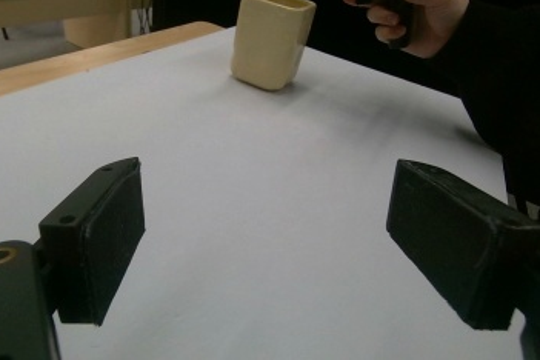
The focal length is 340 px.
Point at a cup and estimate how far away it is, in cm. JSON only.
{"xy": [276, 14], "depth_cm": 40.1}
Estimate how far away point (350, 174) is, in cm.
34.4
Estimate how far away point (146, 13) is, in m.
1.832
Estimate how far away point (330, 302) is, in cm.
22.6
